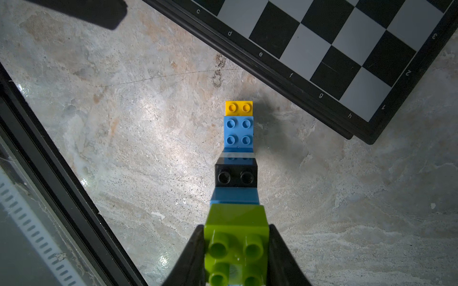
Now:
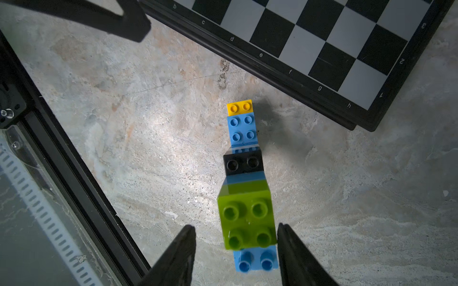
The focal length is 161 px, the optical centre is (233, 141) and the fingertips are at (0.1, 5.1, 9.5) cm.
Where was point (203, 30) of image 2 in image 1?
[197, 21]
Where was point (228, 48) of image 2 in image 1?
[224, 43]
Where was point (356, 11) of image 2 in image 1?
[367, 13]
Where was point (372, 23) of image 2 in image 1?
[381, 28]
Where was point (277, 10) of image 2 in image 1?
[281, 5]
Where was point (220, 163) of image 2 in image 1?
[211, 166]
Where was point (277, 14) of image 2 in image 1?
[282, 9]
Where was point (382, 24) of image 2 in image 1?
[392, 31]
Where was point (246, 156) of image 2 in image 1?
[240, 169]
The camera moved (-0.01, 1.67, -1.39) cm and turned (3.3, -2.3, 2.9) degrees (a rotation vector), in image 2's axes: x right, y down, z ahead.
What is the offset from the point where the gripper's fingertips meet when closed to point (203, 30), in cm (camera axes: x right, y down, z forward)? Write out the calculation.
Match in image 1: (197, 21)
Lens distortion: small
Without the rotation = (197, 21) rotated by (-3.3, 2.3, -2.9) degrees = (200, 37)
Parallax in y = 37 - 30 = 7 px, too small to triangulate
Estimated depth ≈ 21.8 cm
Right of the camera ≈ -4.1 cm
Down from the camera ≈ -13.9 cm
From the fingertips = (right, down, depth) - fingertips = (-4.1, -13.9, 21.8) - (0.1, 5.1, 9.5) = (-4.2, -19.0, 12.3) cm
Between the fingers? no
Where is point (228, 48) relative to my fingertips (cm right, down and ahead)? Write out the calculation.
Match in image 1: (224, 43)
Lens distortion: small
Without the rotation = (224, 43) rotated by (-3.3, 2.3, -2.9) degrees = (226, 56)
Parallax in y = 56 - 48 = 8 px, too small to triangulate
Estimated depth ≈ 21.9 cm
Right of the camera ≈ -0.7 cm
Down from the camera ≈ -11.8 cm
From the fingertips = (right, down, depth) - fingertips = (-0.7, -11.8, 21.9) - (0.1, 5.1, 9.5) = (-0.8, -16.9, 12.4) cm
Between the fingers? no
